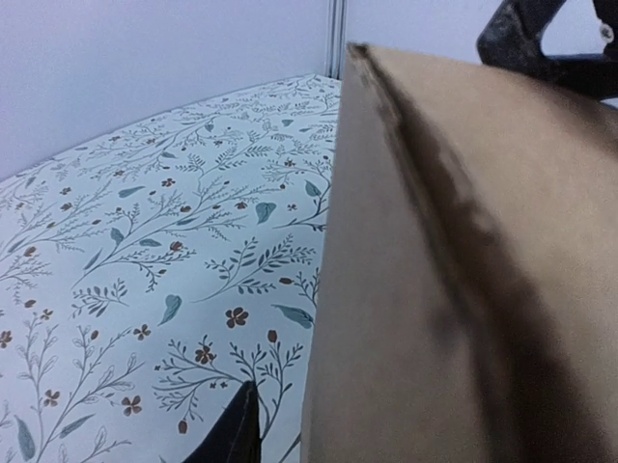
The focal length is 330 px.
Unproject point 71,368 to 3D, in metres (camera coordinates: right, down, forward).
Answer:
(-0.159, 0.096, 0.170)

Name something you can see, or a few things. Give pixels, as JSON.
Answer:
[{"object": "cardboard", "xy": [454, 289]}]

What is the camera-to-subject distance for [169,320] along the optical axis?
0.211 metres

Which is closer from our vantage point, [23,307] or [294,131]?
[23,307]

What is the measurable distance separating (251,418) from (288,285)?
0.549ft

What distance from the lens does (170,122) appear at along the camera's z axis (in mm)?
483

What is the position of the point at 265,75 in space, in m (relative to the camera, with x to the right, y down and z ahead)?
(-0.088, -0.324, 0.652)

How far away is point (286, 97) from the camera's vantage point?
584 millimetres

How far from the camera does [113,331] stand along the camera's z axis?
0.653 feet

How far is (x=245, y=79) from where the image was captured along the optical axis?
2.038 feet

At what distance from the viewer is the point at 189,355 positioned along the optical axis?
192 millimetres

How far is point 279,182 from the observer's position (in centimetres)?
35.0

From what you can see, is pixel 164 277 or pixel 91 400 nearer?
pixel 91 400

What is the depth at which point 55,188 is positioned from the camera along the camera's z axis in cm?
33.5

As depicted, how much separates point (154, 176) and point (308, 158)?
7.33 inches

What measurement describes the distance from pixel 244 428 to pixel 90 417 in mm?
157

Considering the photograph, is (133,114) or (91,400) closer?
(91,400)

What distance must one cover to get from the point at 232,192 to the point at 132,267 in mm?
131
